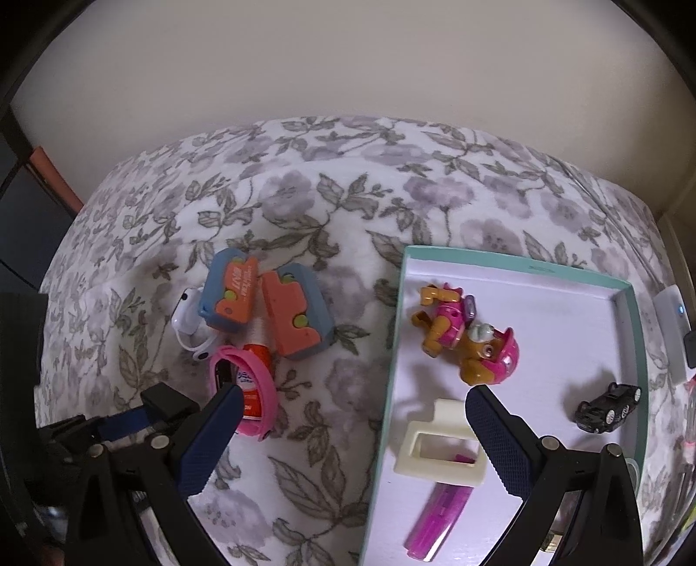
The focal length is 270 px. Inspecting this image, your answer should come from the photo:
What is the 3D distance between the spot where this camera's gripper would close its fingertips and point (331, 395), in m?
0.056

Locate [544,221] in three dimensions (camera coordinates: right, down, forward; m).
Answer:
(0.198, -0.088, 0.215)

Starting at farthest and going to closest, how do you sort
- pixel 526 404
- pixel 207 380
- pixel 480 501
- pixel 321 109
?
pixel 321 109 > pixel 207 380 > pixel 526 404 > pixel 480 501

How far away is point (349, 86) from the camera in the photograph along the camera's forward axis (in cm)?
29.1

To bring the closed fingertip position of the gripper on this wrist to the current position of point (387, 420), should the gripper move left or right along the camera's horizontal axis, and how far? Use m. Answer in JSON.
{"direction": "right", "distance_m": 0.018}

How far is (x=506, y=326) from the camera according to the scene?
0.178 m

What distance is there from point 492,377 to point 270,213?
0.794ft

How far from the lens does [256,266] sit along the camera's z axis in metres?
0.220

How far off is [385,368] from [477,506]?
0.122 metres

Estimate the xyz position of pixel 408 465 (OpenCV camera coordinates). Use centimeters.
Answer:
(3.0, 8.5, 12.4)

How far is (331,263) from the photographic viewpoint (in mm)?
219

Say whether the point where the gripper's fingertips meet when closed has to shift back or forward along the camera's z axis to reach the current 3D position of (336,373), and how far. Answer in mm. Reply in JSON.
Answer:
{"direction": "forward", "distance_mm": 54}

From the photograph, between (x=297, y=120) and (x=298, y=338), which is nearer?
(x=298, y=338)

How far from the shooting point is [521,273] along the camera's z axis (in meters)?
0.180

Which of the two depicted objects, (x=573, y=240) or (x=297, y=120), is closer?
(x=573, y=240)

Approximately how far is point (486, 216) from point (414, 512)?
25.3cm

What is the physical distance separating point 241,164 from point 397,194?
0.221m

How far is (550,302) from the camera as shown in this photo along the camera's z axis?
0.588 ft

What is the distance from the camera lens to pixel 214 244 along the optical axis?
244mm

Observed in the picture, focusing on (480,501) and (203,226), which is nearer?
(480,501)

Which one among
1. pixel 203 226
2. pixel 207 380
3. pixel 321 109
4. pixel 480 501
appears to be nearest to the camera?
pixel 480 501

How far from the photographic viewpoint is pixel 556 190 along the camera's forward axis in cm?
23.1

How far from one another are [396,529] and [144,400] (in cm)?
20.0

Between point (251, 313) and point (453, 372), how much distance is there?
154 millimetres

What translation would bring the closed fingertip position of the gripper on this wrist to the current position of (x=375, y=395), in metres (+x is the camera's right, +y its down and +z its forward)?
(0.014, 0.024, 0.045)

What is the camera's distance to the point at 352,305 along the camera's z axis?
20.2 cm

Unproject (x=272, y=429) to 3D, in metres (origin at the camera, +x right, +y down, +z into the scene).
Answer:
(-0.057, 0.087, 0.170)
